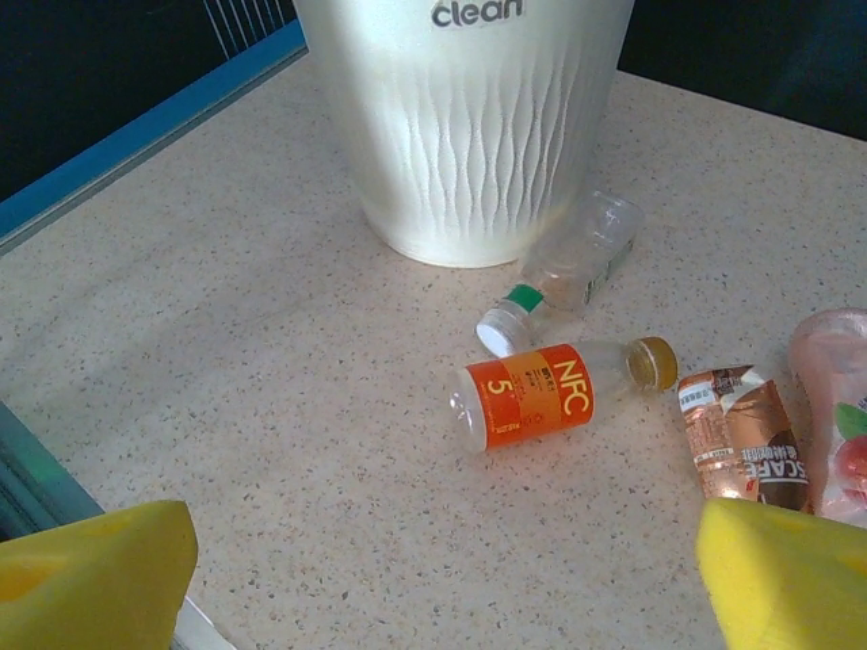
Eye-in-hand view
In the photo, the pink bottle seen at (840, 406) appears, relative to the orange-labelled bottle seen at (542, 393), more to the right.
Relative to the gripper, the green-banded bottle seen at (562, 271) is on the right.
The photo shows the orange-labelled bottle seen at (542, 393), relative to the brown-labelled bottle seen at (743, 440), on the left.
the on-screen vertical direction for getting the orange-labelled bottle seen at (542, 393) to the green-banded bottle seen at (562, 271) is up
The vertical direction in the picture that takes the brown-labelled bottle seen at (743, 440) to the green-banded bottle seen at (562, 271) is up.
